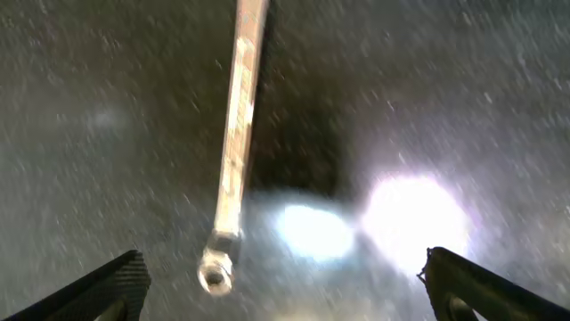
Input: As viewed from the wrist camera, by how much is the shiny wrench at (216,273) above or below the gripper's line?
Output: 0.062 meters down
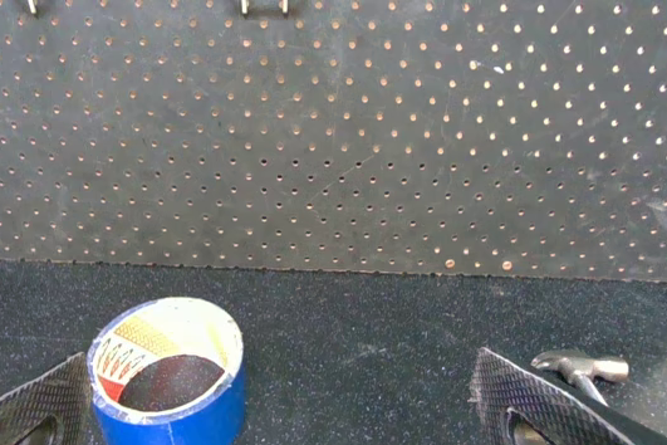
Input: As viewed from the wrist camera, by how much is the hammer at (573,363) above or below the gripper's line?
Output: 0.133 meters down
